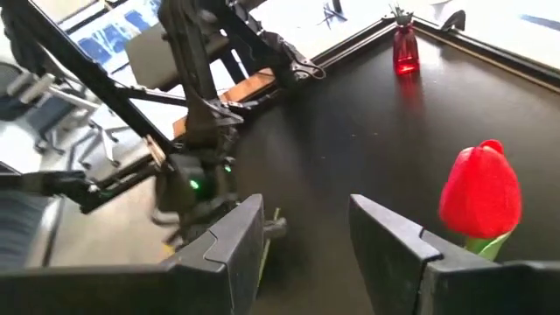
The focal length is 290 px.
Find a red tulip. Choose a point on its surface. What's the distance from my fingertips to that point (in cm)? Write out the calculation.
Where the fingertips would meet: pixel (312, 205), depth ≈ 10.9 cm
Red tulip: pixel (481, 193), depth ≈ 12.5 cm
Forward = object depth - fingertip depth = 12.5 - 10.9 = 1.6 cm
Right of the fingertips ≈ 7.6 cm
Down from the fingertips ≈ -0.2 cm
Total distance = sqrt(forward^2 + right^2 + down^2) = sqrt(1.6^2 + 7.6^2 + (-0.2)^2) = 7.8 cm
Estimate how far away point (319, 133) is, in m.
0.634
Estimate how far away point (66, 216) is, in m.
2.325
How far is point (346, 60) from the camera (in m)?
0.760
